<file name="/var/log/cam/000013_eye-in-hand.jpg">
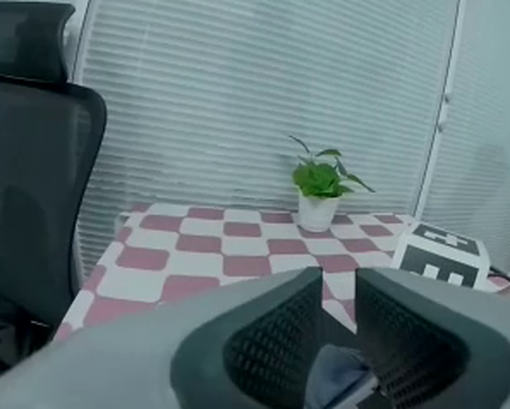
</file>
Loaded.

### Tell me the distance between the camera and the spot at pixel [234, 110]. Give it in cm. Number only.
65.8

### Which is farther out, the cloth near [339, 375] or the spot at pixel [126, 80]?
spot at pixel [126, 80]

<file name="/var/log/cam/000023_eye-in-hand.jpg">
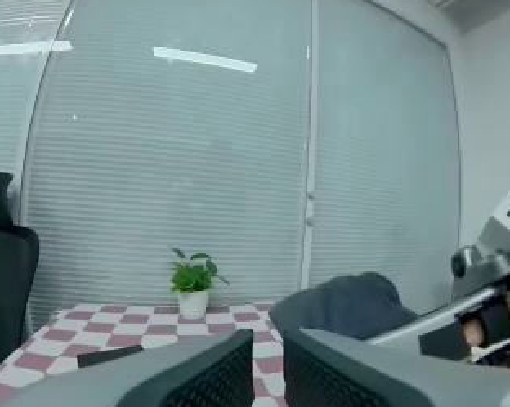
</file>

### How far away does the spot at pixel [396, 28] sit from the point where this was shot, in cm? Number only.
118.7

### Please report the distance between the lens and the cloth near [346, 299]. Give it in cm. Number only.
15.2

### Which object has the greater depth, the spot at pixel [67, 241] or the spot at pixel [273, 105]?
spot at pixel [273, 105]

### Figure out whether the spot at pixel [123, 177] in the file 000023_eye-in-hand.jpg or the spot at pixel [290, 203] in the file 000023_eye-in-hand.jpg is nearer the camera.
spot at pixel [123, 177] in the file 000023_eye-in-hand.jpg

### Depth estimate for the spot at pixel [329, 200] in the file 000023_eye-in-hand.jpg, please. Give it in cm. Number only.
101.5

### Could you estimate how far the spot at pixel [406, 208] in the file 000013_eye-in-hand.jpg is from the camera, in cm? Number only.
82.3

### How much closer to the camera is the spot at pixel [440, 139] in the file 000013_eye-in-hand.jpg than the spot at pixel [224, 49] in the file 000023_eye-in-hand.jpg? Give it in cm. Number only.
20.9

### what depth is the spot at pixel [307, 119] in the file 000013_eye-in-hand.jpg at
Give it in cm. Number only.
67.7

